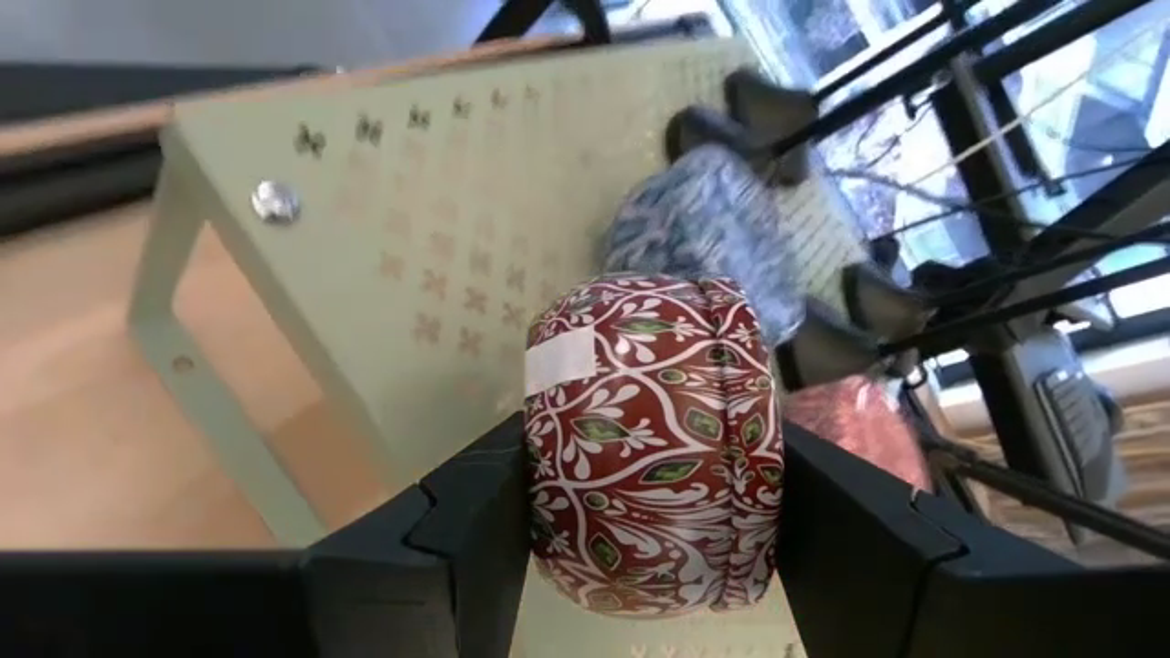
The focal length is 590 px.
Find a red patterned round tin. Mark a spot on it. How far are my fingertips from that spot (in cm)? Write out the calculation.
Where the fingertips would meet: pixel (645, 438), depth ≈ 11.0 cm
Red patterned round tin: pixel (651, 413), depth ≈ 8.5 cm
Ahead = object depth - fingertip depth = 8.5 - 11.0 = -2.5 cm
Right of the fingertips ≈ -0.1 cm
Down from the fingertips ≈ -0.8 cm
Distance = √(ahead² + right² + down²) = √((-2.5)² + (-0.1)² + (-0.8)²) = 2.6 cm
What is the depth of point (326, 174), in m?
0.129
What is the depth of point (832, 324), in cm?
25.0
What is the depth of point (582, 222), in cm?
18.5
